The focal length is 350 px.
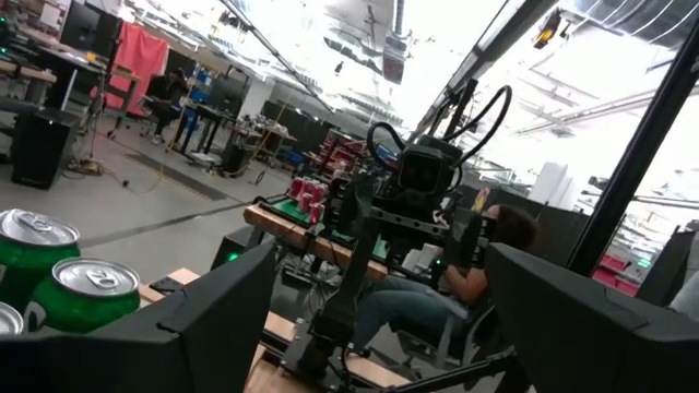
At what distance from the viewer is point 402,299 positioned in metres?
1.940

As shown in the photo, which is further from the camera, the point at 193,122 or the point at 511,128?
the point at 193,122

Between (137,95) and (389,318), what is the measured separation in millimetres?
5205

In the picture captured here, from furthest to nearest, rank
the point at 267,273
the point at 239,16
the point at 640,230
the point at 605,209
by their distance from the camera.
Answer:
the point at 239,16 > the point at 640,230 > the point at 605,209 > the point at 267,273

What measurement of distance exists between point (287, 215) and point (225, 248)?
0.573 meters

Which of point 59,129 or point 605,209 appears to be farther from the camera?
point 59,129

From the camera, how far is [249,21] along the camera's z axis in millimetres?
5283

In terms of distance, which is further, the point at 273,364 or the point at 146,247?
the point at 146,247

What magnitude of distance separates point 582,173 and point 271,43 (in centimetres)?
479.1

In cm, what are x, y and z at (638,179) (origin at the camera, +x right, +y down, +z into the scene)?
(50.0, -3.5, 61.1)

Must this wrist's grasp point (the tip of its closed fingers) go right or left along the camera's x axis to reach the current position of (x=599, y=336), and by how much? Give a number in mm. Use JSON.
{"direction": "right", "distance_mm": 36}

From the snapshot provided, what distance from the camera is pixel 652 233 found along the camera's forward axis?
14.283 feet

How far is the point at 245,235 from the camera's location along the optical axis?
7.595ft

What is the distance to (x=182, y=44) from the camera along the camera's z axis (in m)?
5.390

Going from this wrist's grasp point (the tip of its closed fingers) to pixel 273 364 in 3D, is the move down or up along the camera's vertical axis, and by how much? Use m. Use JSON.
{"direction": "down", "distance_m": 0.315}

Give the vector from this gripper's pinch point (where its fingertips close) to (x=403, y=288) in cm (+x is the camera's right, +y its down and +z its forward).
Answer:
(28.2, 48.5, 188.7)

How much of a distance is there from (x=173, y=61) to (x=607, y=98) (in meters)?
5.853

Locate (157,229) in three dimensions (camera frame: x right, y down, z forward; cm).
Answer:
(-164.2, 25.7, 298.0)

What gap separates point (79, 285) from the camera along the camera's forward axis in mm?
233

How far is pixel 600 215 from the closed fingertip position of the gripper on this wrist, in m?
0.677

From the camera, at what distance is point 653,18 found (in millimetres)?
1896

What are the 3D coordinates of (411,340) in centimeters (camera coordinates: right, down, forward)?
(34.9, 82.7, 207.3)

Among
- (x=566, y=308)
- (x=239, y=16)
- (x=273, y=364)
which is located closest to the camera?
(x=566, y=308)

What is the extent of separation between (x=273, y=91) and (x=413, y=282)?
4526 millimetres

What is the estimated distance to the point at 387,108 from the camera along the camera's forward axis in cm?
546.6

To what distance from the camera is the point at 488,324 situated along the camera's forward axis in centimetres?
195.8

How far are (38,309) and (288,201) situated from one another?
2027mm
